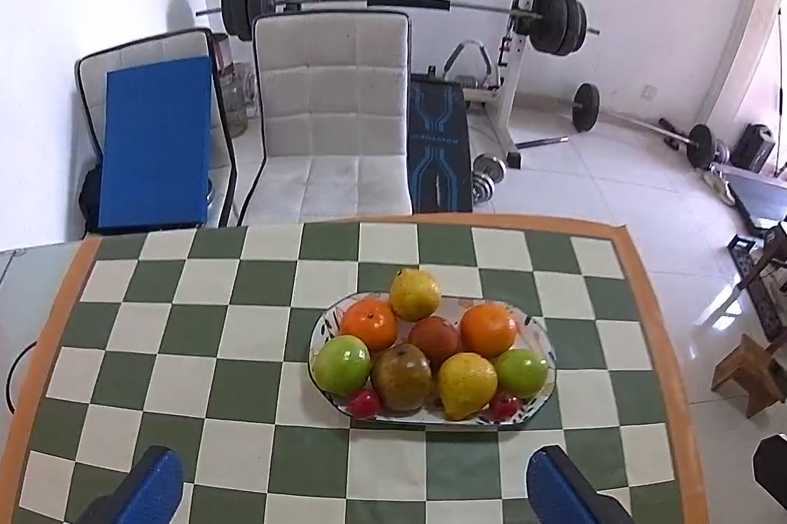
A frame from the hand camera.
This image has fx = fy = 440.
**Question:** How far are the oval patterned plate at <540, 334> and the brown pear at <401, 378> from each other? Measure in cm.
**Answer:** 19.1 centimeters

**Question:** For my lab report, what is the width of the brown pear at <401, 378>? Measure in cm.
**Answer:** I'd estimate 5.8 centimeters.

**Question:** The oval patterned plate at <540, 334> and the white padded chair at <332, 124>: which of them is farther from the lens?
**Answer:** I'd go with the white padded chair.

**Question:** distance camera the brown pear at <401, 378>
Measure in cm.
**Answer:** I'd say 41.0 centimeters.

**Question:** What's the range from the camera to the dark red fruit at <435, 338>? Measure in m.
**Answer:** Roughly 0.442 meters from the viewpoint.

